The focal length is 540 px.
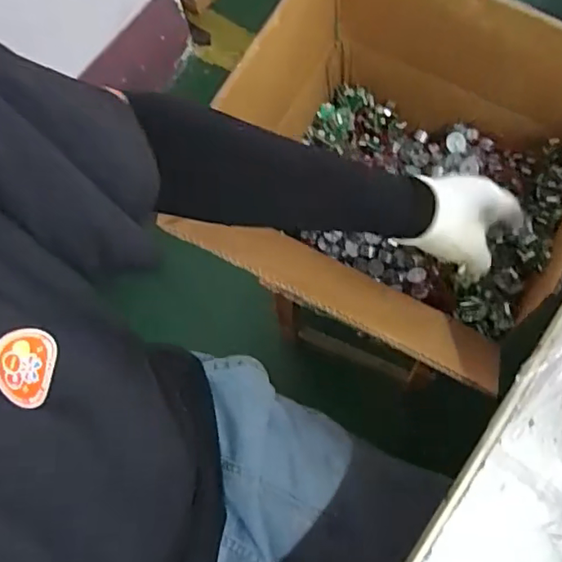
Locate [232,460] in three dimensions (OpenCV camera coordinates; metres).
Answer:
(-0.042, 0.159, 0.464)

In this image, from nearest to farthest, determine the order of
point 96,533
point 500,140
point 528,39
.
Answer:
1. point 96,533
2. point 528,39
3. point 500,140

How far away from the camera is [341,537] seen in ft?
1.63

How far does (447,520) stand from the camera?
13.39 inches

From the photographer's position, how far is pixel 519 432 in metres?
0.36

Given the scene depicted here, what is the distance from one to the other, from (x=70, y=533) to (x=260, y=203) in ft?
0.94

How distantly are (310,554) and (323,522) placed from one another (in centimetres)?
3.2

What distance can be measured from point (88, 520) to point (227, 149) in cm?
29.1

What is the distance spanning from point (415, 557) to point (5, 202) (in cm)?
31.3

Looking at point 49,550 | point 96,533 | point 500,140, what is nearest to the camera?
point 49,550

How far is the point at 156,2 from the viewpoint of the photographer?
46.77 inches

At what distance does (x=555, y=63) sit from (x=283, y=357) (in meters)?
0.79

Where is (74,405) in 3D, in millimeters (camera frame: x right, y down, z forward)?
(-116, 72, 314)

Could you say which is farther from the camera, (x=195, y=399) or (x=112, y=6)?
(x=112, y=6)

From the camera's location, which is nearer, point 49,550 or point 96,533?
point 49,550

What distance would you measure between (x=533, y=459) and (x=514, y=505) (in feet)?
0.12

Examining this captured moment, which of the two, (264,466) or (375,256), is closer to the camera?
(264,466)

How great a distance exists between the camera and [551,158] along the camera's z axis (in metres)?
0.62

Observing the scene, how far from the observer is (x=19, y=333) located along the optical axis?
0.28 metres

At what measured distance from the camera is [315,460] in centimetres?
49.4

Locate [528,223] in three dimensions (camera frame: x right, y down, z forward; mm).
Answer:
(274, -63, 579)

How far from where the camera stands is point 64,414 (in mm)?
306

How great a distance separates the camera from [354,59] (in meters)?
0.71
